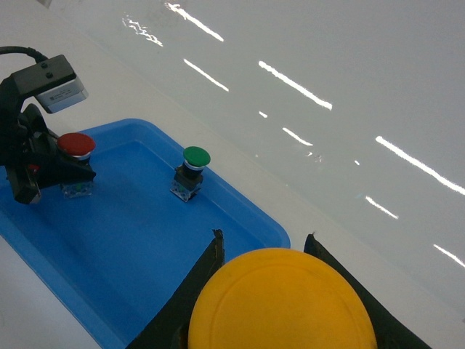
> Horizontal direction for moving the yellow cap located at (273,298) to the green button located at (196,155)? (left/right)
left
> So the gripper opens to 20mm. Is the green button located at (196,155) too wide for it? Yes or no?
yes
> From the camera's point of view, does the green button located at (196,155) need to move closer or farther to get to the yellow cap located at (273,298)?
closer
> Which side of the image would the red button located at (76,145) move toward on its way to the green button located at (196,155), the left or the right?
right
